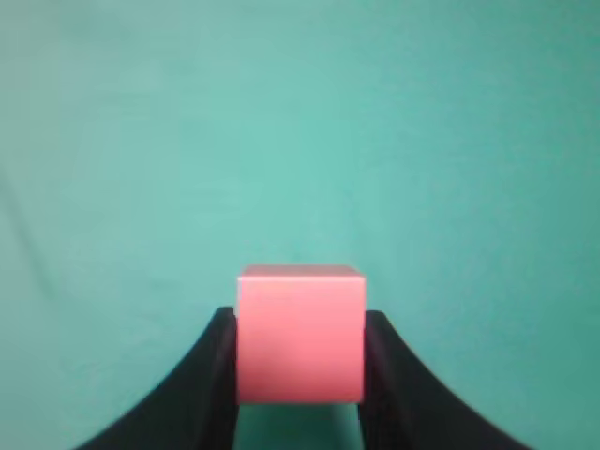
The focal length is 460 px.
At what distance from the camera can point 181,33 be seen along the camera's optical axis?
9.21 inches

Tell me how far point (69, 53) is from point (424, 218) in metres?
0.198

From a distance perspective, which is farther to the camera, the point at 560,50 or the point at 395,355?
the point at 560,50

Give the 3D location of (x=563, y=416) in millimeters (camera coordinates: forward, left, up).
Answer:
(218, -123, -98)

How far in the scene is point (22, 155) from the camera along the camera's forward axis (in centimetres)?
24.2

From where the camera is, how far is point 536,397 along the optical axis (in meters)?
0.219

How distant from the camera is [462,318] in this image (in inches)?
8.74

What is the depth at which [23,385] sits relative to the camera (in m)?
0.245

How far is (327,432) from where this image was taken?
0.228 meters

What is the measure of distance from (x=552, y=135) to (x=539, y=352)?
0.337 ft

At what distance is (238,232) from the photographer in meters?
0.232

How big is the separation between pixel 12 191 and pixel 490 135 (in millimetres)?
244

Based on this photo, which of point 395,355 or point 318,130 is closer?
point 395,355

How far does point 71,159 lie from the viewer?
240 mm

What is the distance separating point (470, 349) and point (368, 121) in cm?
12.0

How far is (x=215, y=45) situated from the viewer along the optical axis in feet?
0.763

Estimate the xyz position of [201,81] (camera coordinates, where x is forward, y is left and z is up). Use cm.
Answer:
(23.3, 5.1, 6.4)

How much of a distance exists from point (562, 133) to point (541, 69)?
0.104ft

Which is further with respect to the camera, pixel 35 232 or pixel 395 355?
pixel 35 232

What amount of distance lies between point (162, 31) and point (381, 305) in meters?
0.175

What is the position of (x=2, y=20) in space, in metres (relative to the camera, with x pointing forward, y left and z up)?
(0.243, 0.158, 0.099)
